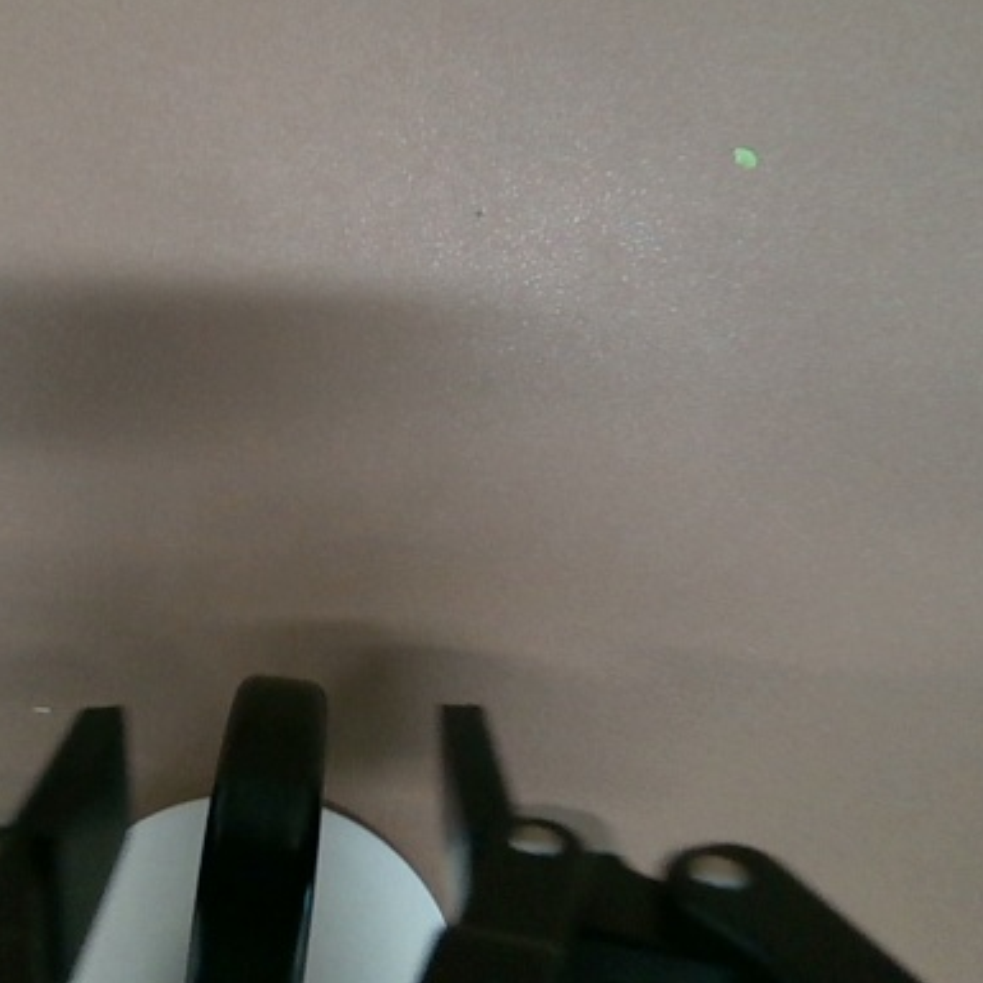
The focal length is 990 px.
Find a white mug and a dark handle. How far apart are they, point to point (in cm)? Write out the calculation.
White mug: at (366, 912), depth ≈ 20.3 cm
Dark handle: at (266, 825), depth ≈ 15.2 cm
Offset across the image ≈ 4.4 cm
Depth offset = 20.3 − 15.2 = 5.1 cm
Total distance = √(offset across the image² + depth offset²) = √(4.4² + 5.1²) = 6.7 cm
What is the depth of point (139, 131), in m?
0.19
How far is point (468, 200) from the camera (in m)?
0.19
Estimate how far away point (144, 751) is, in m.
0.20
